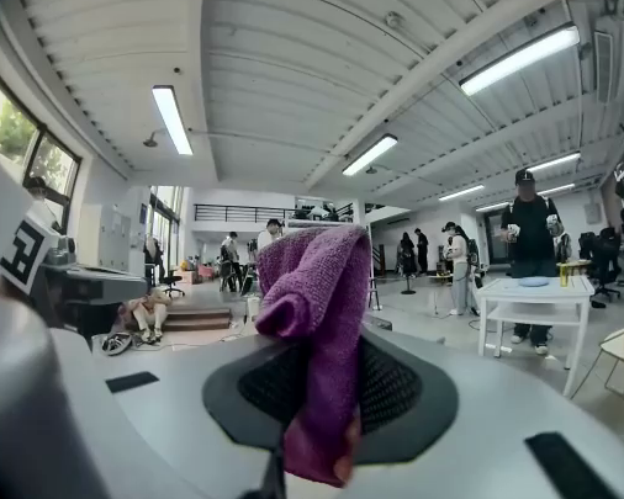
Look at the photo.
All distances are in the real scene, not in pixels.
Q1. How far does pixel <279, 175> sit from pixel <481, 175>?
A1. Approximately 16.2 ft

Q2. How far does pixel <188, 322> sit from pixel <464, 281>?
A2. Approximately 15.5 ft

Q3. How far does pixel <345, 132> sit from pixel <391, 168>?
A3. Approximately 5.2 ft

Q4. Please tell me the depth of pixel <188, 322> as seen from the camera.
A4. Approximately 9.6 ft

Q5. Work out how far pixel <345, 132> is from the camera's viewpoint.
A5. Approximately 7.9 ft

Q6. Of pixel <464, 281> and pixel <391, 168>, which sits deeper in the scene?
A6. Pixel <391, 168>

